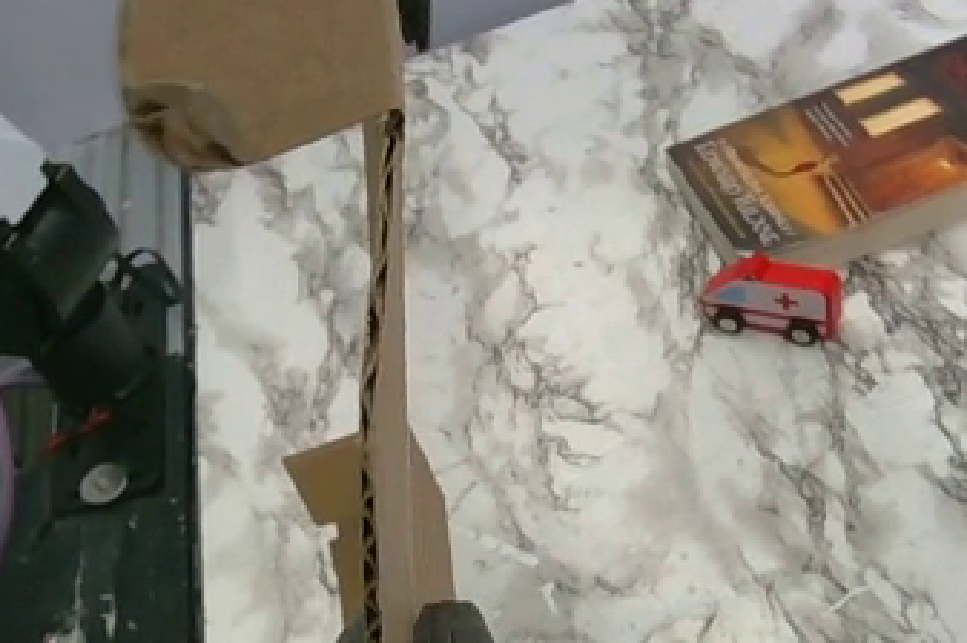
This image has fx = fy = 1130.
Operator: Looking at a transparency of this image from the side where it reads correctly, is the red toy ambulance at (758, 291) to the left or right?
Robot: Right
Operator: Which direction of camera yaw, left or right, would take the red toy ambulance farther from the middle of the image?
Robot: Left
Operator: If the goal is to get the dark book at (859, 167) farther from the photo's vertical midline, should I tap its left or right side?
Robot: Left
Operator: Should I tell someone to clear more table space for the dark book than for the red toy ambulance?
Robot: Yes
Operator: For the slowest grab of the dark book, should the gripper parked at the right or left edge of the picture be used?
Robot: Left
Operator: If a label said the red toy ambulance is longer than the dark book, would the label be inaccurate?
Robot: Yes
